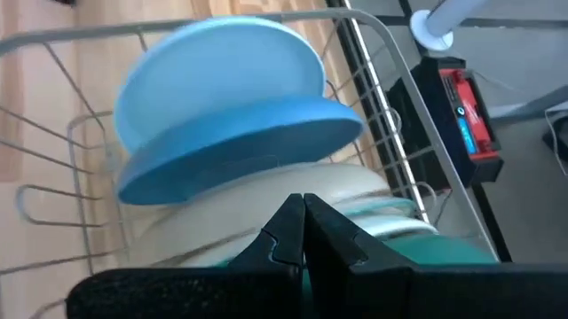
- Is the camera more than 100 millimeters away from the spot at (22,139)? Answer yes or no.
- yes
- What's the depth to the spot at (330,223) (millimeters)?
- roughly 79 millimeters
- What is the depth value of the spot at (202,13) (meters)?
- roughly 0.391 meters
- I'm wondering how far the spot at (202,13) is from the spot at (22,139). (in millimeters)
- roughly 257 millimeters
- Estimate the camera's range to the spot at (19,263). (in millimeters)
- roughly 263 millimeters
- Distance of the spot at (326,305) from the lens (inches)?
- roughly 2.9 inches
